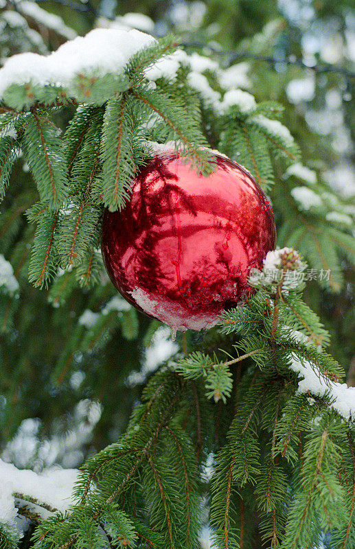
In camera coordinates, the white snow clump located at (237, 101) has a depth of 0.57 m.
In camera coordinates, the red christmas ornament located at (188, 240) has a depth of 0.41 m.
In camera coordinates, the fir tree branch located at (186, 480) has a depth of 0.48 m.
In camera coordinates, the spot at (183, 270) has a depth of 0.41 m.
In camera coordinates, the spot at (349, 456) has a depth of 0.42 m.
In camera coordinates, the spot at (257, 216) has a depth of 0.43 m.
